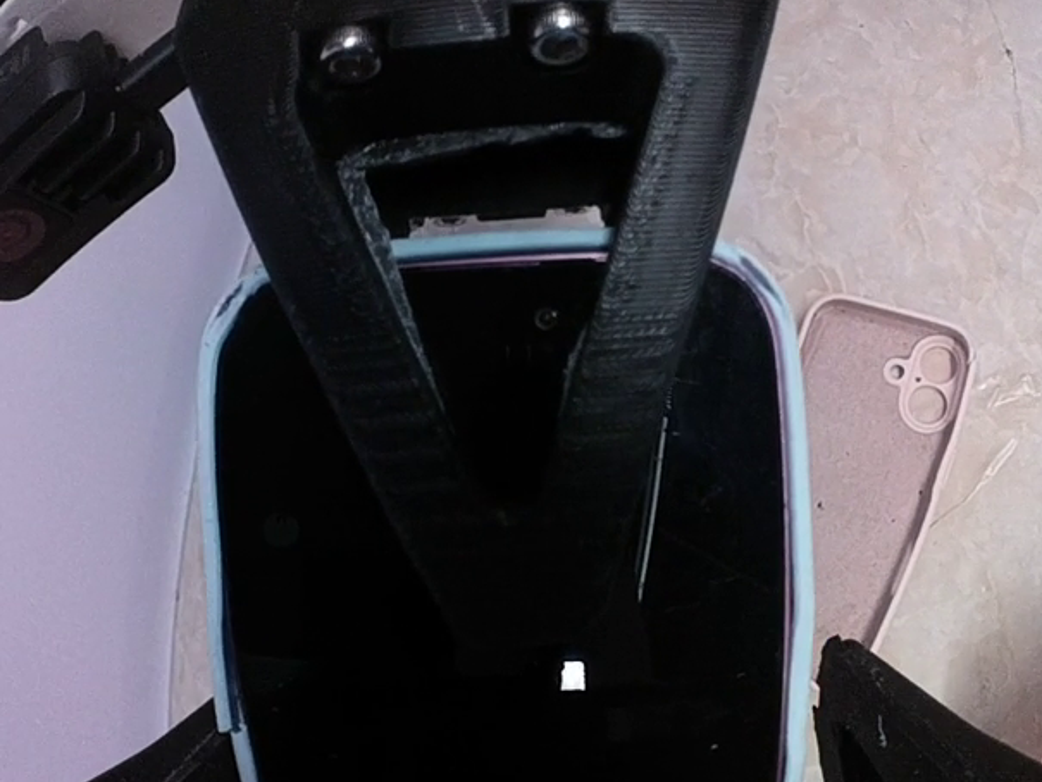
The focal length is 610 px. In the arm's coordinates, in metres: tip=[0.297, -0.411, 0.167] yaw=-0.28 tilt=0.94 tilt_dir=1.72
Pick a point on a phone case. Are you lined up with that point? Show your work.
Phone case: at (886, 369)
Where the gripper would land, going straight down: (560, 688)
Gap right in the image ≈ 0.067 m
Gap up in the image ≈ 0.098 m
Image right, in the arm's axes = (cos(yaw), sin(yaw)) = (cos(-0.28), sin(-0.28)) = (0.961, -0.276)
Image up, in the arm's axes = (-sin(yaw), cos(yaw)) = (0.276, 0.961)
Move = gap right × image right + gap up × image up = 0.067 × (0.961, -0.276) + 0.098 × (0.276, 0.961) = (0.091, 0.076) m
New position = tip + move = (0.297, -0.411) + (0.091, 0.076) = (0.388, -0.335) m
Length of the move = √(0.091² + 0.076²) = 0.119 m
Lined up (within 0.02 m)? 0.119 ≥ 0.02, so no
